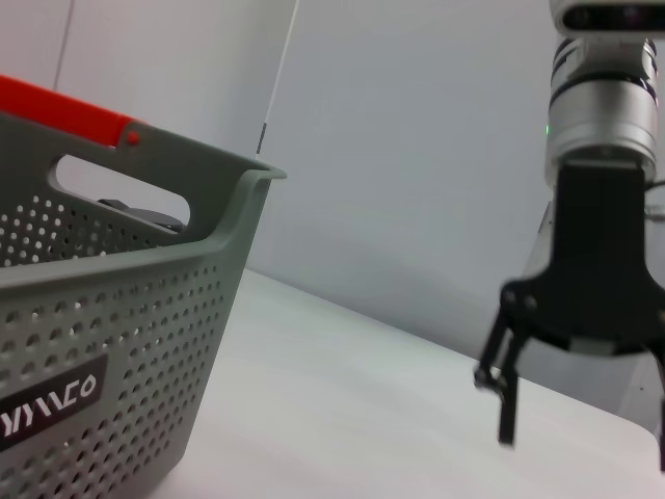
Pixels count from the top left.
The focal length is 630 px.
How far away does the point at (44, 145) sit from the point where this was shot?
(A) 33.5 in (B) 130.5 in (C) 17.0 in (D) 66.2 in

(C)

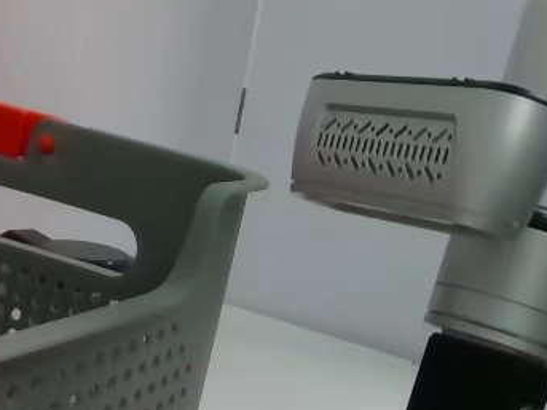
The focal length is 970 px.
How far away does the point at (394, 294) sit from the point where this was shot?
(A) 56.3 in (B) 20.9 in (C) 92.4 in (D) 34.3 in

(D)

